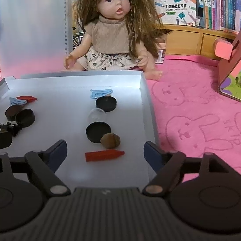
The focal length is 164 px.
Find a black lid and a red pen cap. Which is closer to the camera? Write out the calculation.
Black lid: at (105, 104), depth ≈ 26.0 cm
Red pen cap: at (104, 156), depth ≈ 18.4 cm
Compare the depths: 18.4 < 26.0
Answer: red pen cap
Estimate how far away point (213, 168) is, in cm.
7.2
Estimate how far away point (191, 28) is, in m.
0.359
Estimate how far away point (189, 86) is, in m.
0.304
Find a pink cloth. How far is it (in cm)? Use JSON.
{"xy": [207, 122], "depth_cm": 22.4}
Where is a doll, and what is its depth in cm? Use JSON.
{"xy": [115, 36], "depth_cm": 32.8}
